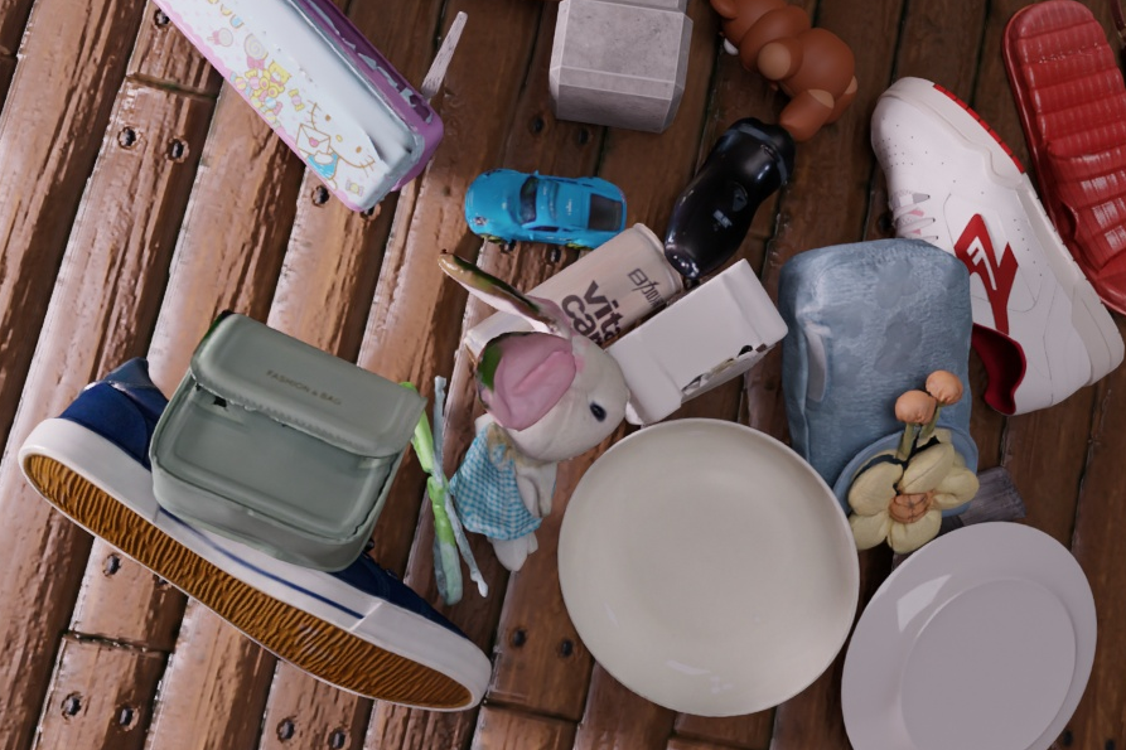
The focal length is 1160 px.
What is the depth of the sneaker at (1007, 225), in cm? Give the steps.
Edge pixels: (899, 80), (1069, 397)
True size across the view ~ 23.8 cm
Size in pixels = sqrt((1069 - 899)**2 + (397 - 80)**2) = 360 px
Distance from the camera = focal length * true size / size in pixels = 1160 * 23.8 / 360 = 76.7 cm
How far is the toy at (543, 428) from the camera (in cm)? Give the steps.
Edge pixels: (500, 280), (514, 572)
True size across the view ~ 16.7 cm
Size in pixels = sqrt((514 - 500)**2 + (572 - 280)**2) = 292 px
Distance from the camera = focal length * true size / size in pixels = 1160 * 16.7 / 292 = 66.3 cm
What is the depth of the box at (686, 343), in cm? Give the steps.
Edge pixels: (625, 413), (779, 312)
True size across the view ~ 11.4 cm
Size in pixels = sqrt((779 - 625)**2 + (413 - 312)**2) = 184 px
Distance from the camera = focal length * true size / size in pixels = 1160 * 11.4 / 184 = 71.9 cm
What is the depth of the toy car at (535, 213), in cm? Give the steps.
Edge pixels: (463, 203), (626, 217)
True size across the view ~ 10.6 cm
Size in pixels = sqrt((626 - 463)**2 + (217 - 203)**2) = 164 px
Distance from the camera = focal length * true size / size in pixels = 1160 * 10.6 / 164 = 75.0 cm
